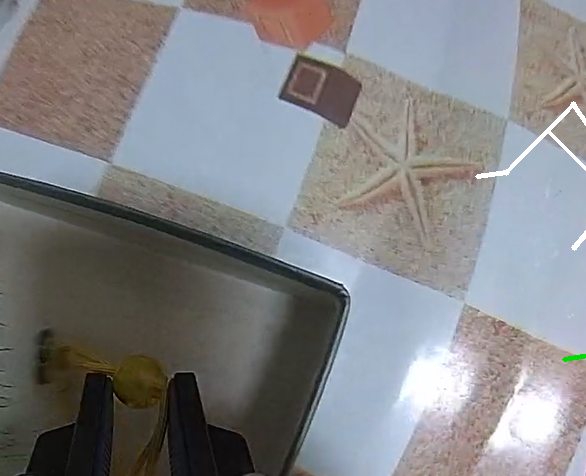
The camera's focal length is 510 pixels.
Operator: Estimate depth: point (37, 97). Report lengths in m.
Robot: 0.170
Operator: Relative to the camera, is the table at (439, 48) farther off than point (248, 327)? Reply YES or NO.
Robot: YES.
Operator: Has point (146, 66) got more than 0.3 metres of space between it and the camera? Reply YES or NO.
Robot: NO.
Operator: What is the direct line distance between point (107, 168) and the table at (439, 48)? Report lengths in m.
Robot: 0.128
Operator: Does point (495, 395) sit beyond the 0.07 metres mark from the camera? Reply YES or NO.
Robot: YES.
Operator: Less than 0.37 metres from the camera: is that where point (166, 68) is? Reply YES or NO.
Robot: YES.
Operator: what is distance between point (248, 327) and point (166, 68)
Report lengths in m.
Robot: 0.095
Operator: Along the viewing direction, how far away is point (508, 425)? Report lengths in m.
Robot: 0.149
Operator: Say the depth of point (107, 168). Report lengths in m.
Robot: 0.164
